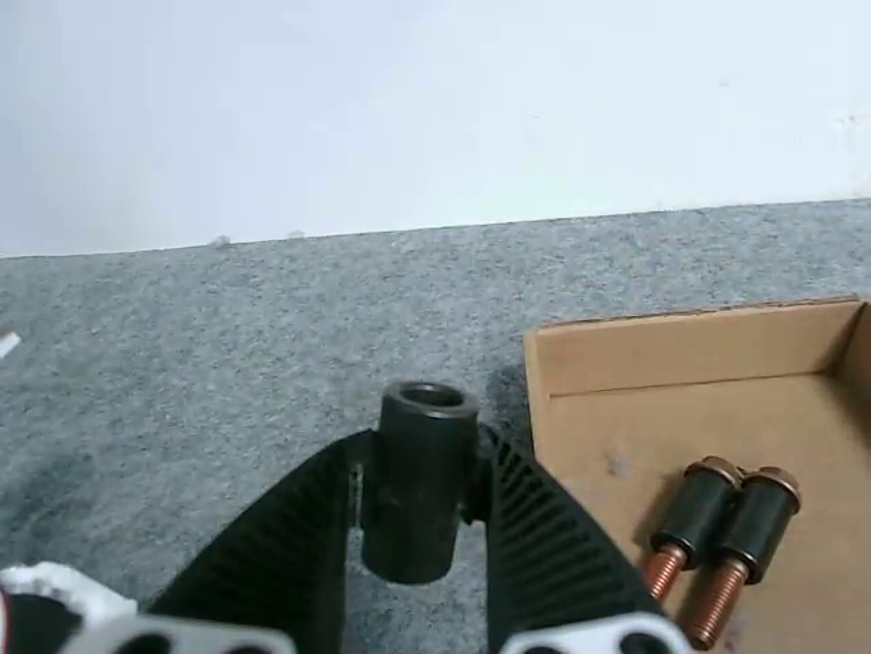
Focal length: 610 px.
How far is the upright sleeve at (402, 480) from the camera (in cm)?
12.1
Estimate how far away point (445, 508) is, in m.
0.120
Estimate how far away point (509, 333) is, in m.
0.344
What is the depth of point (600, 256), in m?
0.400
